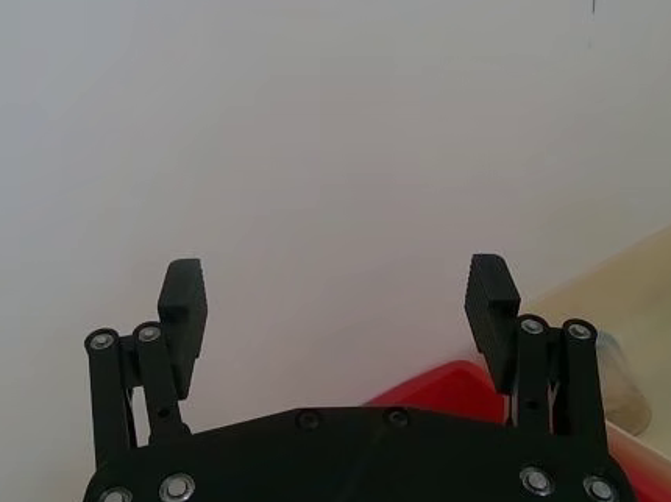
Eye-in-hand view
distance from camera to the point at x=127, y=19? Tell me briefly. That's 332 millimeters.
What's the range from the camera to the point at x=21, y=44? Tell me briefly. The camera is 307 millimeters from the point at x=21, y=44.
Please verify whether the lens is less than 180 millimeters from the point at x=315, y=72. No.
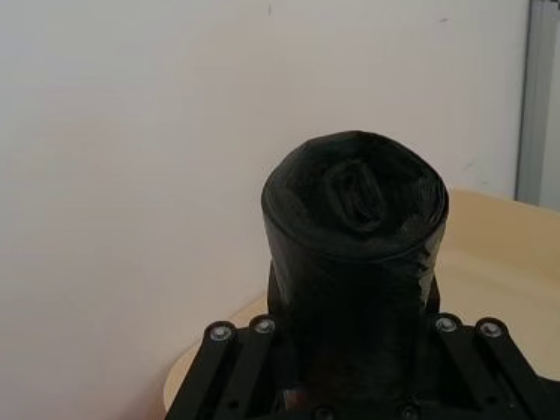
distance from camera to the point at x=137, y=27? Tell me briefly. That's 339 millimeters.
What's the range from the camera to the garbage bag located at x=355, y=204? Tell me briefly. The camera is 143 millimeters from the garbage bag located at x=355, y=204.
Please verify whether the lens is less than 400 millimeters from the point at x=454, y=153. No.
